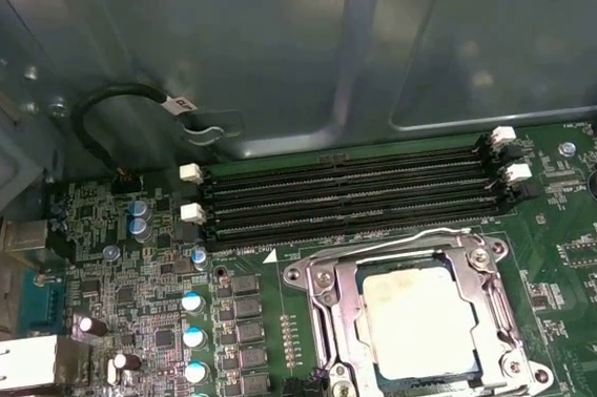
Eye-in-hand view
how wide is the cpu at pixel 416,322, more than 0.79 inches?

yes

